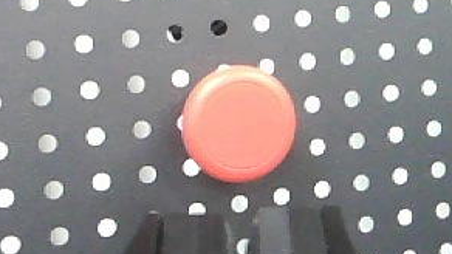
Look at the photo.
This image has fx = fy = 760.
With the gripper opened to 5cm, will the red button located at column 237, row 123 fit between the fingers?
yes
